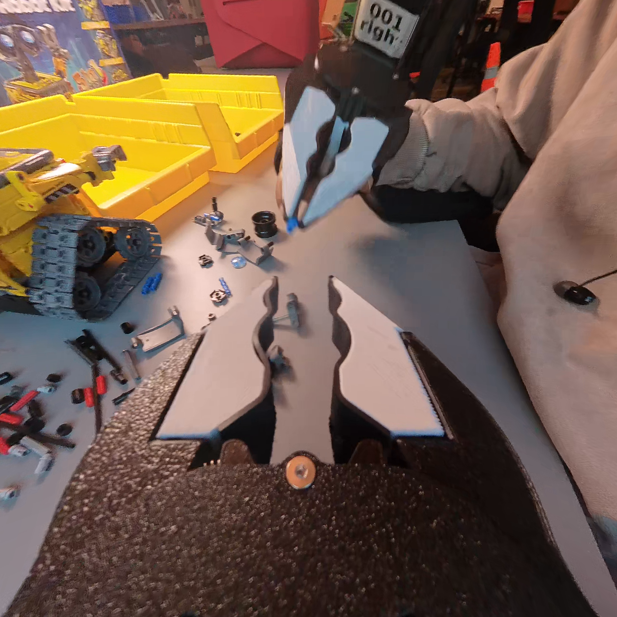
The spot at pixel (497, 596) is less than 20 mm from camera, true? No
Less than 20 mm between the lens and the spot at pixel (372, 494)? No
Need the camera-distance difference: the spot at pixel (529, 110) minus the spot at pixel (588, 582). 148 mm
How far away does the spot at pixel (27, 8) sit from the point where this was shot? 397 mm
